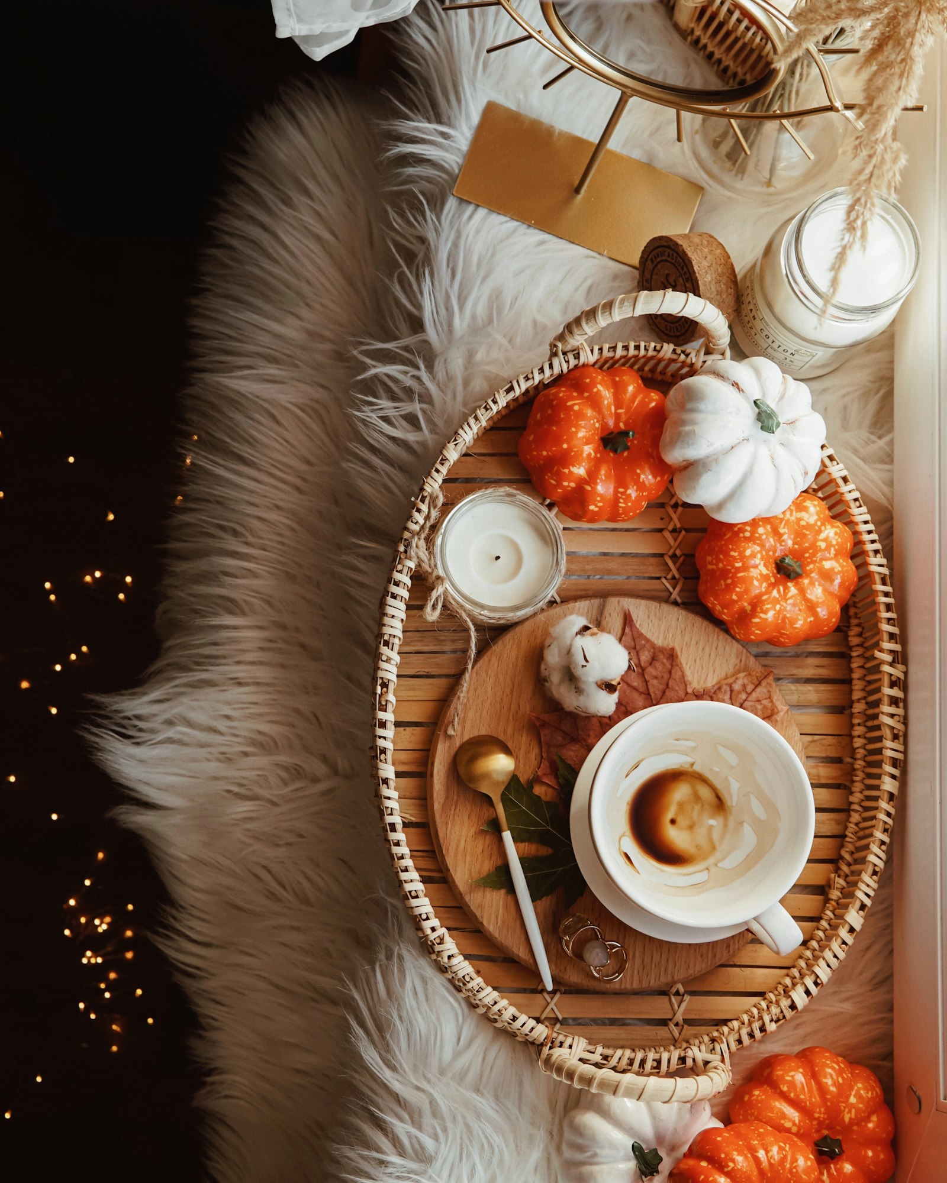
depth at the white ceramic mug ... 56.3 cm.
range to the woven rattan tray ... 64.1 cm.
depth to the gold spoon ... 59.5 cm.
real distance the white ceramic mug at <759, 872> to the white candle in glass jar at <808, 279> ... 29.6 cm.
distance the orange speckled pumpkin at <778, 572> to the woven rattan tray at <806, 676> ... 6.8 cm.
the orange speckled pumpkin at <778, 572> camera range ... 60.9 cm.
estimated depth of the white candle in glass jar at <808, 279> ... 61.4 cm.
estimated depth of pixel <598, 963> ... 58.7 cm.
